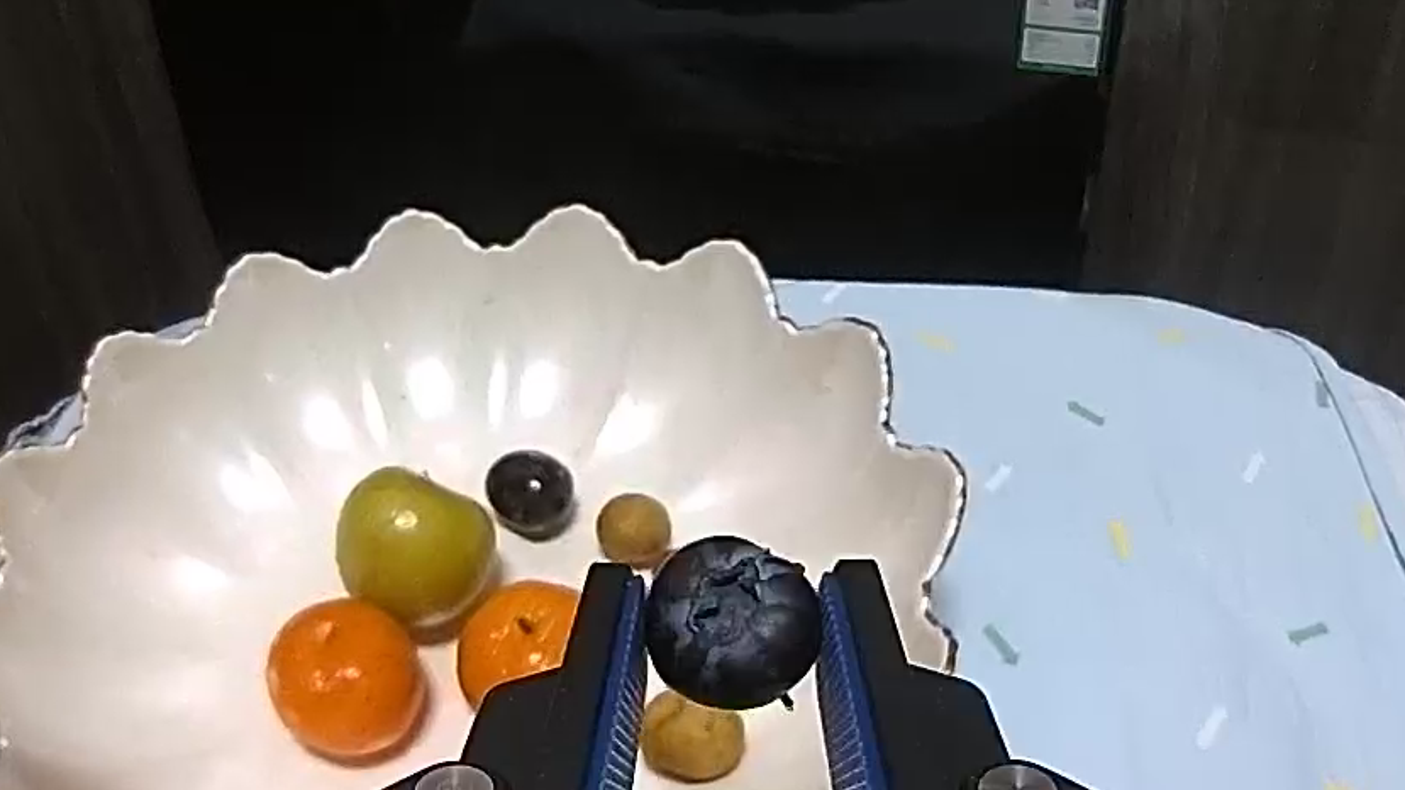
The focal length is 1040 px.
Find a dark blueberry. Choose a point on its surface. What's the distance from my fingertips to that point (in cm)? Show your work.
Where the fingertips would meet: at (736, 599), depth ≈ 12.9 cm
Dark blueberry: at (736, 623), depth ≈ 11.2 cm
Ahead = object depth - fingertip depth = 11.2 - 12.9 = -1.7 cm
Right of the fingertips ≈ 0.0 cm
Down from the fingertips ≈ -0.2 cm
Straight-line distance = √(ahead² + right² + down²) = √((-1.7)² + 0.0² + (-0.2)²) = 1.7 cm
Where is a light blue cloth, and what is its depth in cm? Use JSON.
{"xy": [1217, 592], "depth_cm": 30.1}
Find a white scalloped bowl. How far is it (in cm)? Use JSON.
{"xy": [163, 538], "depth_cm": 30.4}
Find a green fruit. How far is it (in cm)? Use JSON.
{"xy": [417, 546], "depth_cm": 27.6}
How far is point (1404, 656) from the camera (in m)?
0.267
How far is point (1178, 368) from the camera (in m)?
0.386
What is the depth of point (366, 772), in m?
0.257
